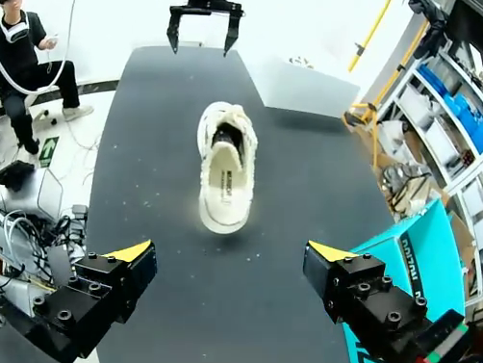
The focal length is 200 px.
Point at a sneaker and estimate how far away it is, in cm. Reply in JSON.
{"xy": [227, 142], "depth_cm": 30.2}
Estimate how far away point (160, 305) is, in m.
0.225
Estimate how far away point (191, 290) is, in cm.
24.8
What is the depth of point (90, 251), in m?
0.236
